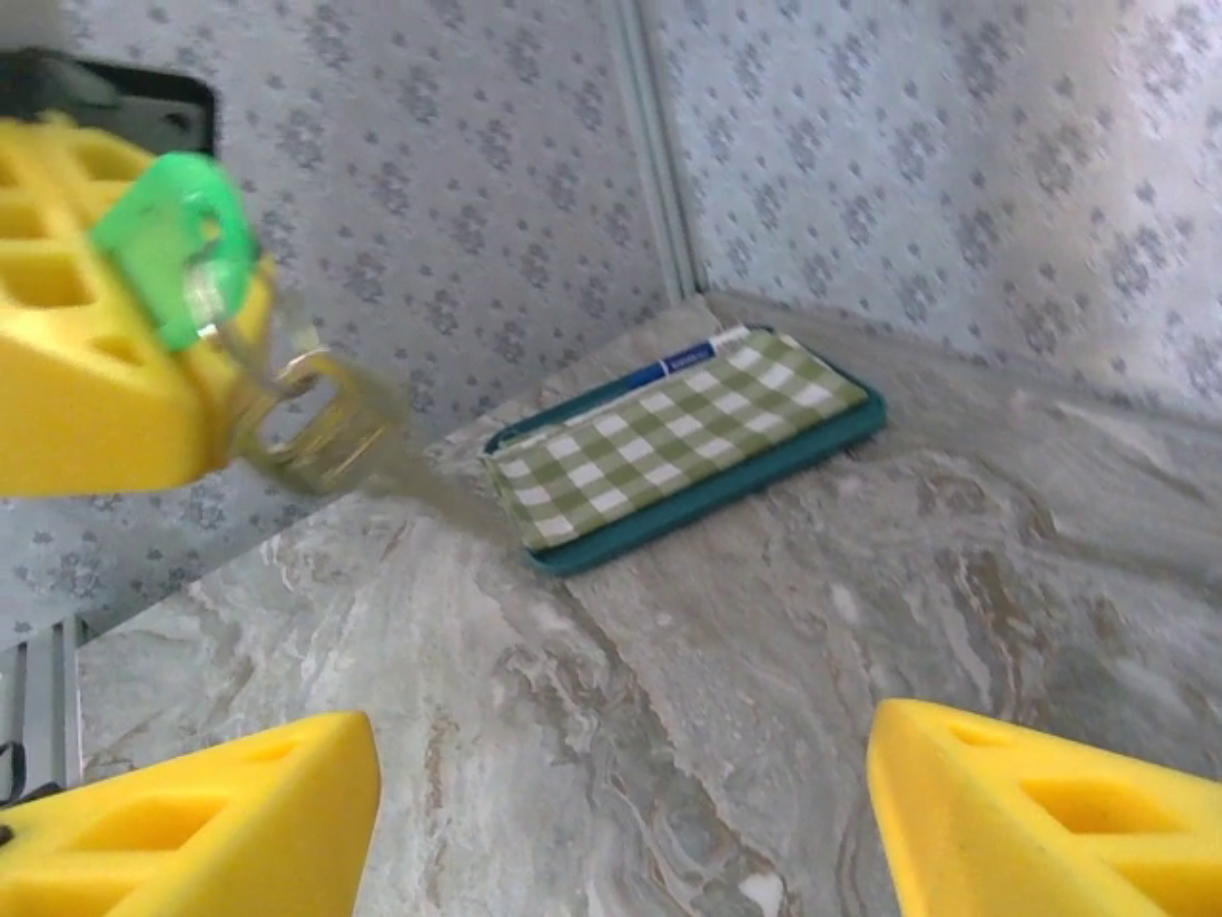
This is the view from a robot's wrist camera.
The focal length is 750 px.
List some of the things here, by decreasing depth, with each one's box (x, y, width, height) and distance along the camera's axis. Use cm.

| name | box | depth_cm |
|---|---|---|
| blue and white pen | [621, 327, 131, 65] | 72.4 |
| green checkered cloth | [483, 331, 384, 219] | 62.1 |
| teal tray | [483, 353, 403, 224] | 57.7 |

